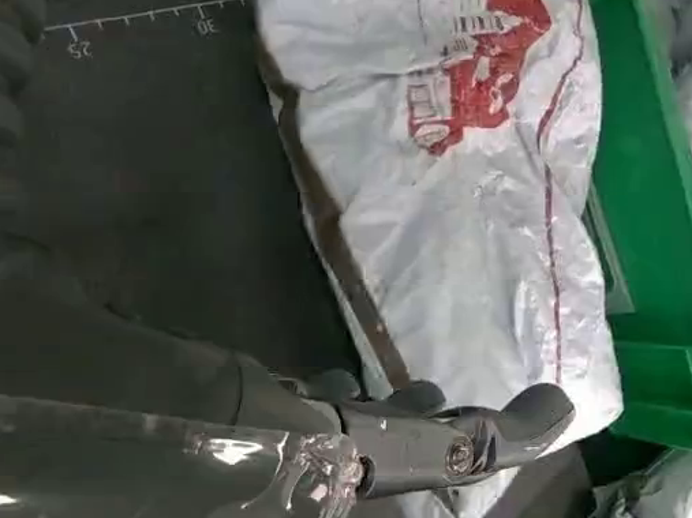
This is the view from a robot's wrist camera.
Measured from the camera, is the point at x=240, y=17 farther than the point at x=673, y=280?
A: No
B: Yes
A
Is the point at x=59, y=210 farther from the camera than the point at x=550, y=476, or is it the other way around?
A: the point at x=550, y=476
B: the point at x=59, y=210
A
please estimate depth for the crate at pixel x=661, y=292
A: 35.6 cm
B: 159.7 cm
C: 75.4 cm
A
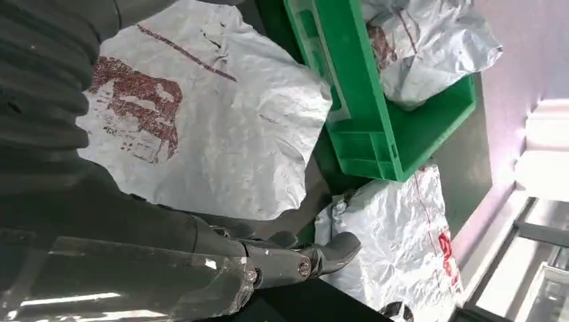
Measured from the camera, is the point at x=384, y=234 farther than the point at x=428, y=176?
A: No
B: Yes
A
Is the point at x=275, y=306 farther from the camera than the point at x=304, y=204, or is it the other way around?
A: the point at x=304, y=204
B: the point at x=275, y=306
A
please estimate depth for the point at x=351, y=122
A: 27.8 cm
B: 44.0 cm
B
